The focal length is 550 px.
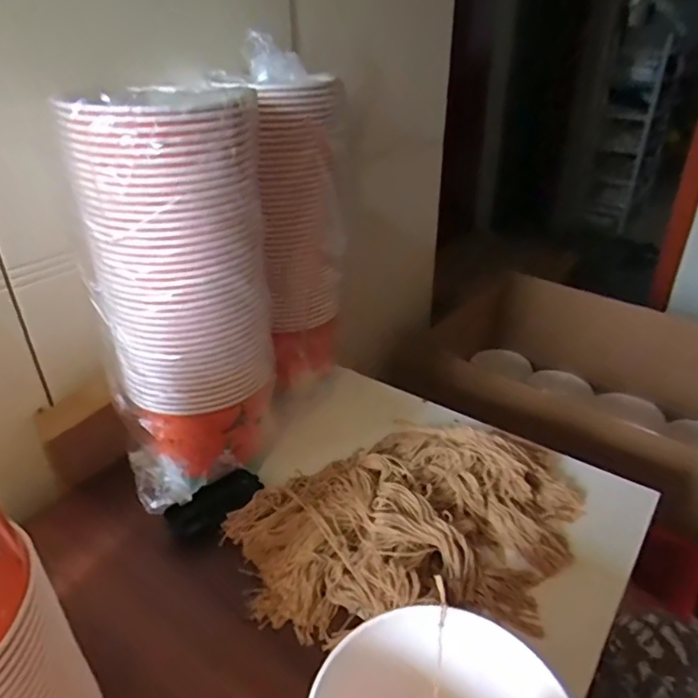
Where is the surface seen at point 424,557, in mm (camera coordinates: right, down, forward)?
(73, 203, 536)

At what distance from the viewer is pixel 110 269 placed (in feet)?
1.69

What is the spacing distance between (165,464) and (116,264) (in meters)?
0.27

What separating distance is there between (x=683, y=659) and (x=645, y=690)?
4.4cm

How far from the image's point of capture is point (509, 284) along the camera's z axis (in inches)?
59.05

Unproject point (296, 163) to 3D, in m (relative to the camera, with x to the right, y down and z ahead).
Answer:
(-0.062, -0.218, 0.647)

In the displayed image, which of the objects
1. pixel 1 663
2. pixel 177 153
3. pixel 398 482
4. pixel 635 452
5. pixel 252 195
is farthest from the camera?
pixel 635 452

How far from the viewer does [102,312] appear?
1.830 ft

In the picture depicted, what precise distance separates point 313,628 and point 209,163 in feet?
1.42

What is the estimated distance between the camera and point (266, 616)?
1.734ft

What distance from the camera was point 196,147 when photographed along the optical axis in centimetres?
45.4

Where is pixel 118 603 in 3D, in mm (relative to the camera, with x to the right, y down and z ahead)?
(-223, 247, 534)

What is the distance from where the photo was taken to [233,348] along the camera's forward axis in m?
0.56

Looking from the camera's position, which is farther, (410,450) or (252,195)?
(410,450)

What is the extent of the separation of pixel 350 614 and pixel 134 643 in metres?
0.20

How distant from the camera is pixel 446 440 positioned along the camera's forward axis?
685 mm

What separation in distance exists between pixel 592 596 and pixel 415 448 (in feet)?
0.80

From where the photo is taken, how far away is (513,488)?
63.1 centimetres

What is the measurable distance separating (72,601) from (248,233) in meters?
0.40

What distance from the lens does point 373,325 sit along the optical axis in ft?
6.17

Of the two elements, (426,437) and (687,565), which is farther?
(687,565)

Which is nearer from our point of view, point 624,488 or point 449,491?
point 449,491

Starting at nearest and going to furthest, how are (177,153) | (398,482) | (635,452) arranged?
(177,153)
(398,482)
(635,452)
